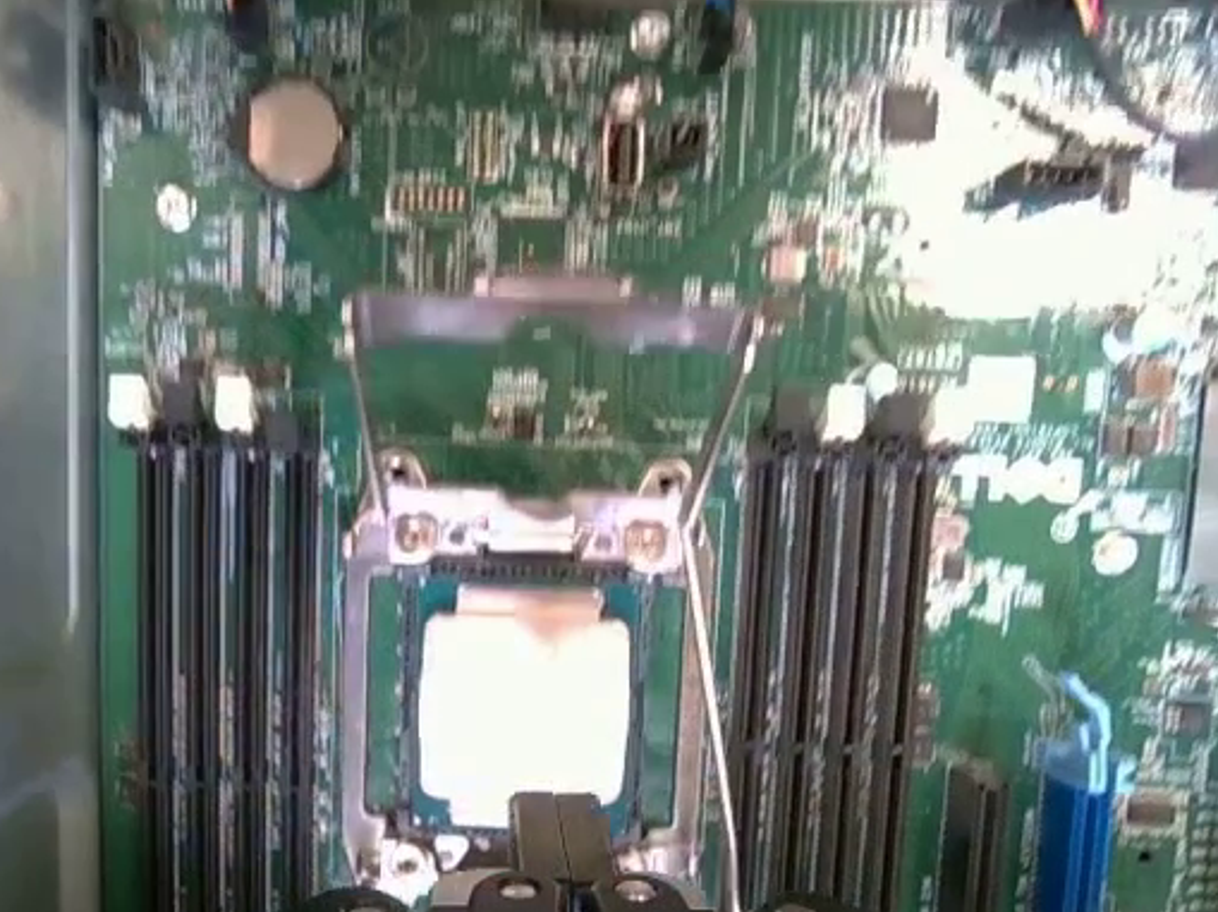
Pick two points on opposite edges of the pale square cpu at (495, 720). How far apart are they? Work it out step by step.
Actual span ≈ 4.3 cm
Edges: (417, 720), (630, 720)
Apparent span = 630 - 417 = 213 px
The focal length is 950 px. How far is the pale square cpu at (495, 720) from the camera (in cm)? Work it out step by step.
Distance from the camera = focal length · actual span / apparent span = 950 · 4.3 / 213 = 19.2 cm
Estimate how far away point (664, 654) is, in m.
0.193
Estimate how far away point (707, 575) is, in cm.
19.3
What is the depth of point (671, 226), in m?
0.188
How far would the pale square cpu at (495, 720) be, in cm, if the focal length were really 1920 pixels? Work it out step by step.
Distance from the camera = focal length · actual span / apparent span = 1920 · 4.3 / 213 = 38.8 cm
